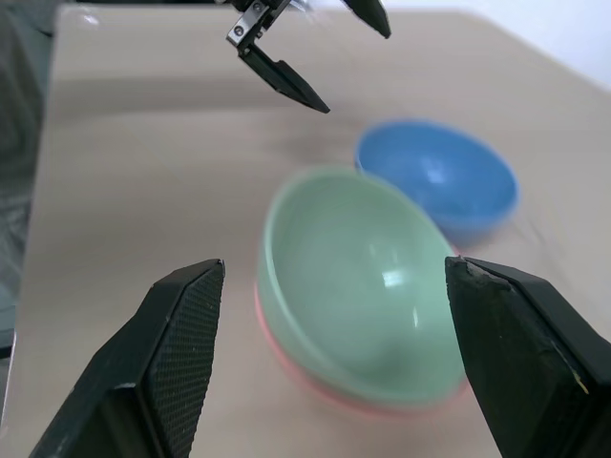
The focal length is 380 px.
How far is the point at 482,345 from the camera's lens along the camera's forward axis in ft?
0.262

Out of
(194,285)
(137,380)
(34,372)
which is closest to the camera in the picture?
(137,380)

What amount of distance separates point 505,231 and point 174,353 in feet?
1.116

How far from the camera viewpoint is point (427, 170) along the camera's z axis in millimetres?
350

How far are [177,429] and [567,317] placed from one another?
0.072 m

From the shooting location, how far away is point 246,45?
0.269m

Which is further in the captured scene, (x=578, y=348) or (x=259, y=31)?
(x=259, y=31)

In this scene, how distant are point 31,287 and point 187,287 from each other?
231mm

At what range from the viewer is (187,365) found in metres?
0.073

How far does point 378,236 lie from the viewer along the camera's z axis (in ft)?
0.786

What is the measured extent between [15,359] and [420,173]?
331 millimetres

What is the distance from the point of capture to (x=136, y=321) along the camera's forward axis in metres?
0.067

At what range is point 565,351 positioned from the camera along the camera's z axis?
0.195ft

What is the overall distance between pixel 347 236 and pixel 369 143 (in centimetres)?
11.7

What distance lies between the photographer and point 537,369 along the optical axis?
0.204 feet

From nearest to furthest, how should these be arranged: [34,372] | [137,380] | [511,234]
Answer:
[137,380], [34,372], [511,234]

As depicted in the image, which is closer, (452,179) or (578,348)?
(578,348)

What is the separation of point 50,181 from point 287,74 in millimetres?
215

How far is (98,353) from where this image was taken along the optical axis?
61 mm

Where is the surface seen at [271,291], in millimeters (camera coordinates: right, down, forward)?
(-13, 27, 165)

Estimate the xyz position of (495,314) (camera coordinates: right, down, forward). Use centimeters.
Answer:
(3.9, 1.7, 7.4)

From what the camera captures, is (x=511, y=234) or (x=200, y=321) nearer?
(x=200, y=321)

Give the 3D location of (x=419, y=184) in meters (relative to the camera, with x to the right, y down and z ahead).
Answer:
(0.109, -0.041, 0.346)
